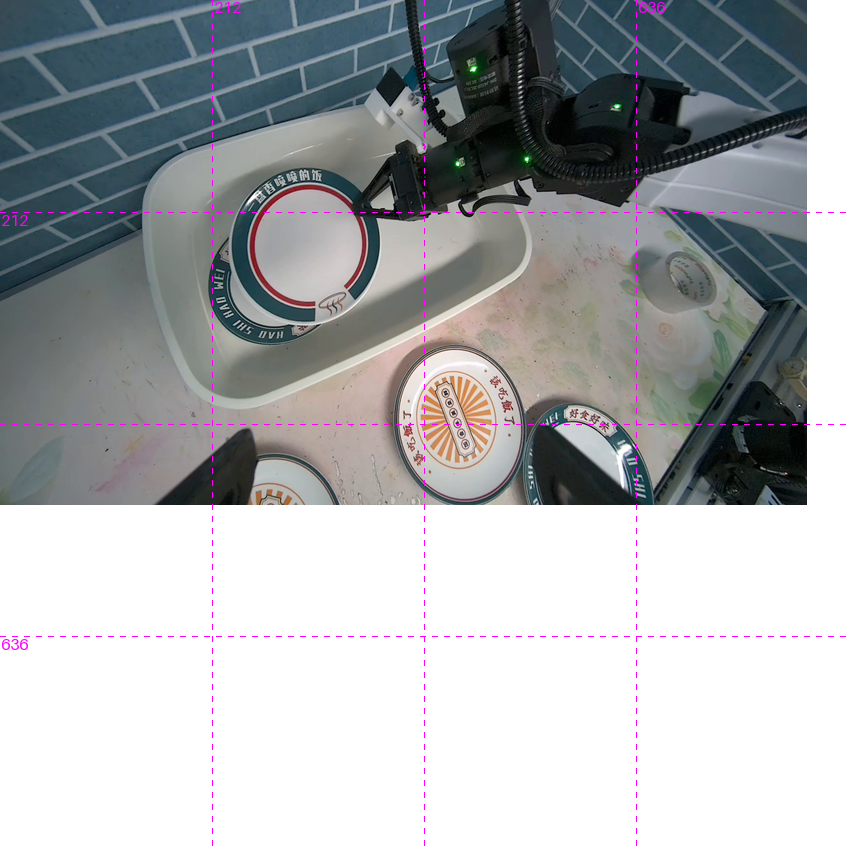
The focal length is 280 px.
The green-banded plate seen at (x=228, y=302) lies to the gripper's left.
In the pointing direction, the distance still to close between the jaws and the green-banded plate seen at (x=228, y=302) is twenty-seven centimetres.
